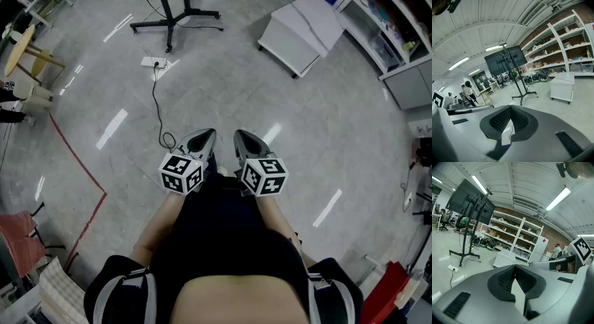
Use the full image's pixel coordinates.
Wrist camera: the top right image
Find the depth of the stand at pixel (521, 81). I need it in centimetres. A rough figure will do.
Approximately 147 centimetres.
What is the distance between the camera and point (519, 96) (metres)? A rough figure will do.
Approximately 1.55 metres.
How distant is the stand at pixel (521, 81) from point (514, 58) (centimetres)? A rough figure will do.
Approximately 74 centimetres.
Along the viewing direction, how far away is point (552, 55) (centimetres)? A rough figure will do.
Approximately 181 centimetres.
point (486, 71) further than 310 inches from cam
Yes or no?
No.
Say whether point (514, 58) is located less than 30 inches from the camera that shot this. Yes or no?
No.
